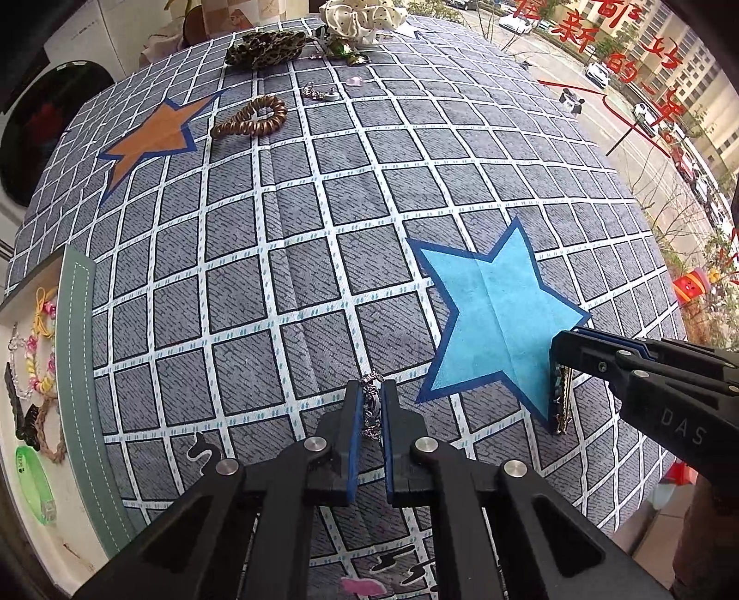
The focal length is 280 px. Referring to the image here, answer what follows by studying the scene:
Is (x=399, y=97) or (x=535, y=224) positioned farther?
(x=399, y=97)

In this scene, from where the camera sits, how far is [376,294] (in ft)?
0.488

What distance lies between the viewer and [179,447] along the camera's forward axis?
0.116 m

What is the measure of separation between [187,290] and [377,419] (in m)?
0.127

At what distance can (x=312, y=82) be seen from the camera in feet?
0.662

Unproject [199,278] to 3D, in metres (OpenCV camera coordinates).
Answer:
(-0.100, -0.021, 0.142)

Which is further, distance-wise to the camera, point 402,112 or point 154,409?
point 402,112

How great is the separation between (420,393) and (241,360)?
0.092 meters

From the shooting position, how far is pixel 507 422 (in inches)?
5.39

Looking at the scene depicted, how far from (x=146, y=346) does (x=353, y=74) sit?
0.294m

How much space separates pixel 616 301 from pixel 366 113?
0.837ft

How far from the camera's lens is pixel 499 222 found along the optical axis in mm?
172

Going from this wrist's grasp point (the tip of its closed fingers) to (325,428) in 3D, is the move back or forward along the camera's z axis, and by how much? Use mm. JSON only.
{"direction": "back", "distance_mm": 39}

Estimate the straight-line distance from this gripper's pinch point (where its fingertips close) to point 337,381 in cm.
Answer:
1.8

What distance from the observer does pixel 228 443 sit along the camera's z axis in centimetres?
12.1

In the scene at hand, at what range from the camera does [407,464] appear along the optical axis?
7.5 cm

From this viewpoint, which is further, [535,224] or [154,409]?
[535,224]

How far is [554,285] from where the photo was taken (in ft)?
0.537

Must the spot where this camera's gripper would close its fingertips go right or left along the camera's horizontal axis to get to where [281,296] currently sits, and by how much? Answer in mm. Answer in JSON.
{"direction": "left", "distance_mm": 47}

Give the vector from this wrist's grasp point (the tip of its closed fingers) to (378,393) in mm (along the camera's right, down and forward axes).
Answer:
(3, 3, 3)

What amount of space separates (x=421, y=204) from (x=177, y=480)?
8.68 inches

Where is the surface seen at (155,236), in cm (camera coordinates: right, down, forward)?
(-14.6, -5.3, 14.5)

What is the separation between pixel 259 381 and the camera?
132 millimetres

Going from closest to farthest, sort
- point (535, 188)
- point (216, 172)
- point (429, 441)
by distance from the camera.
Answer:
point (429, 441), point (216, 172), point (535, 188)

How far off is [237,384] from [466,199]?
179mm

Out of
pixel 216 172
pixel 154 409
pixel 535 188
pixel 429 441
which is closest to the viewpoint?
pixel 429 441

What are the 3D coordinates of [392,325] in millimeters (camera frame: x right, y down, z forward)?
(10, 5, 145)
